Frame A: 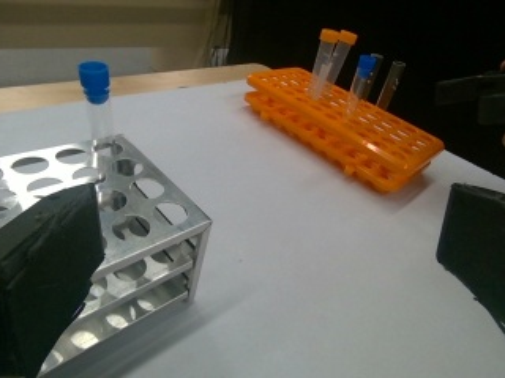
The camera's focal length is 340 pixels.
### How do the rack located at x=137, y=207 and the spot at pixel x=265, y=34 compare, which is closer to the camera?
rack located at x=137, y=207

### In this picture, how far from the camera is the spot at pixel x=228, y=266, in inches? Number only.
10.3

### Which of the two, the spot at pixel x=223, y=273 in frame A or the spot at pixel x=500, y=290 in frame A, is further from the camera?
spot at pixel x=223, y=273 in frame A

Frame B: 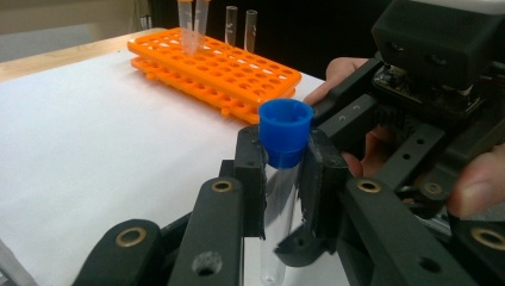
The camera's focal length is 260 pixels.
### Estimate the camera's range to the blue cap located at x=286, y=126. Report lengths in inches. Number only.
3.4

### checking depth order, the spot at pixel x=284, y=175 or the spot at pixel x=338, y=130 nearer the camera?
spot at pixel x=284, y=175

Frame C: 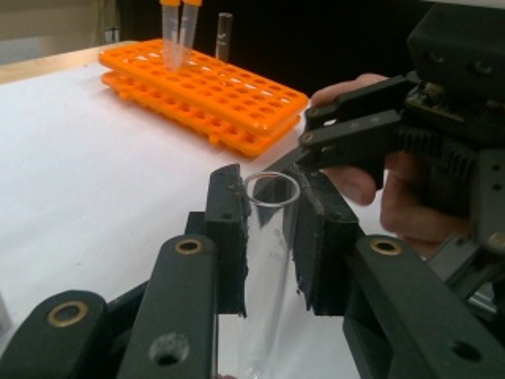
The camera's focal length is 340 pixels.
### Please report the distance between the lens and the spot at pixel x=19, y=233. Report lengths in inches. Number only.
9.4

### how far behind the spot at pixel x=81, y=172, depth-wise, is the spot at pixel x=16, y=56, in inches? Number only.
45.0

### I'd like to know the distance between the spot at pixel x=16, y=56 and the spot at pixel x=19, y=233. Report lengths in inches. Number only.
63.7

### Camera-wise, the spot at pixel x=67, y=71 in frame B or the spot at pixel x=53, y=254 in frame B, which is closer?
spot at pixel x=53, y=254 in frame B

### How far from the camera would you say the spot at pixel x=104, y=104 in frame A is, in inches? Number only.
7.6

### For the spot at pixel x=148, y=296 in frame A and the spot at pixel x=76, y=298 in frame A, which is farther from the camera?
spot at pixel x=148, y=296 in frame A

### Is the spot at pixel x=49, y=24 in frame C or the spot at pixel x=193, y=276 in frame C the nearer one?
spot at pixel x=193, y=276 in frame C

